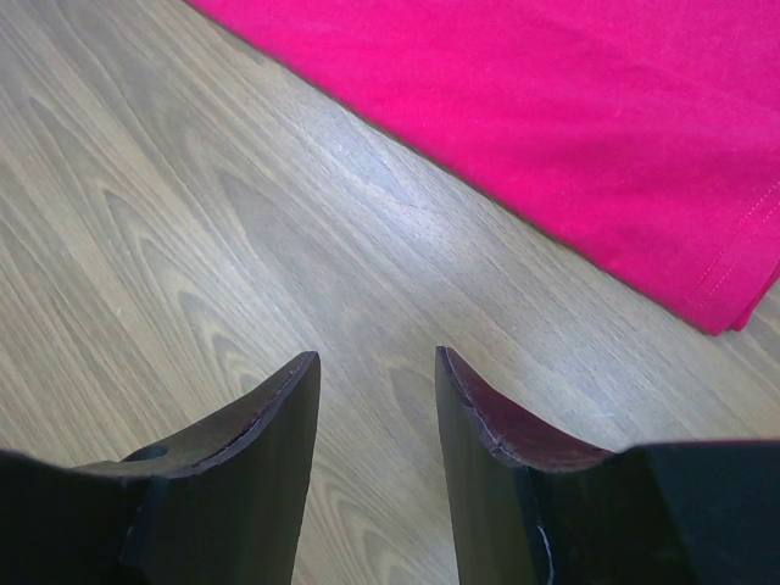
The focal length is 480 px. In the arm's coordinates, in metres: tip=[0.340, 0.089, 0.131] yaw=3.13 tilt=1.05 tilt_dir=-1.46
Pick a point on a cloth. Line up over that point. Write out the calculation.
Cloth: at (618, 121)
Going straight down, the gripper lands at: (425, 365)
Gap right in the image ≈ 0.101 m
Gap up in the image ≈ 0.115 m
Image right, in the arm's axes = (cos(yaw), sin(yaw)) = (cos(3.13), sin(3.13)) = (-1.000, 0.012)
Image up, in the arm's axes = (-sin(yaw), cos(yaw)) = (-0.012, -1.000)
Move = gap right × image right + gap up × image up = 0.101 × (-1.000, 0.012) + 0.115 × (-0.012, -1.000) = (-0.102, -0.114) m
Goal = tip + move = (0.340, 0.089) + (-0.102, -0.114) = (0.238, -0.025) m
Length of the move = √((-0.102)² + (-0.114)²) = 0.153 m
Already lined up (within 0.02 m)? 0.153 ≥ 0.02, so no
